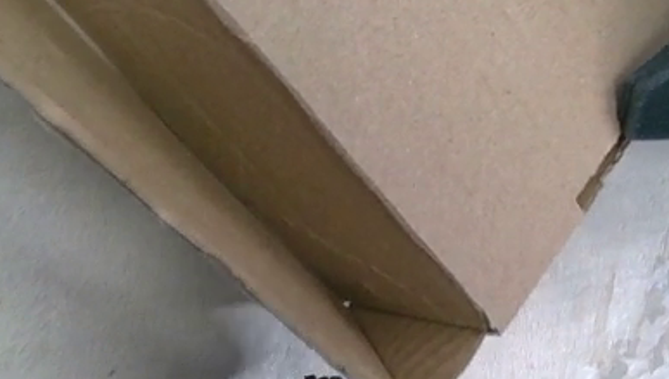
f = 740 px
[request] Which is further off, point [452, 83] or point [624, 26]?
[reply] point [624, 26]
[request] distance from camera to point [0, 23]? No need to be exact.
[reply] 109mm
[request] Given point [642, 329] and point [554, 90], return the one closer to the camera.
[reply] point [554, 90]
